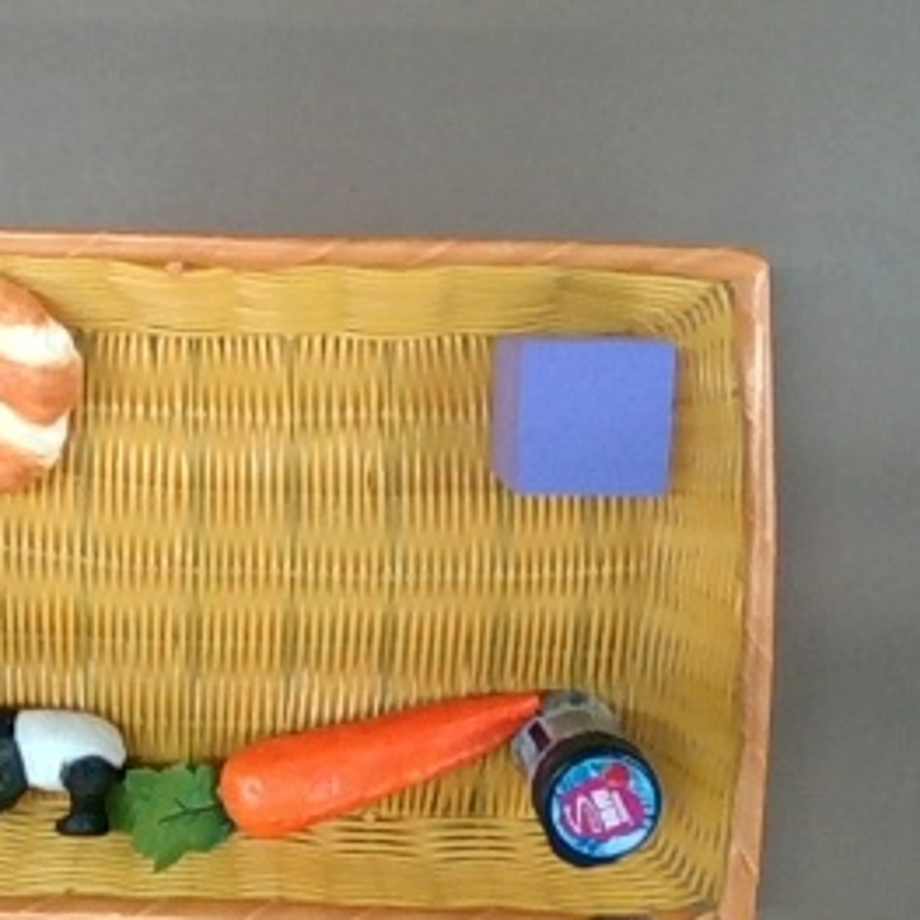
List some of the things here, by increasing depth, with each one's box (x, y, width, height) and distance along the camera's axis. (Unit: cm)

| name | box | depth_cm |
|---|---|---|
| small jar | [511, 689, 150, 179] | 52.3 |
| blue cube | [490, 336, 185, 161] | 53.1 |
| orange carrot | [217, 693, 325, 143] | 57.9 |

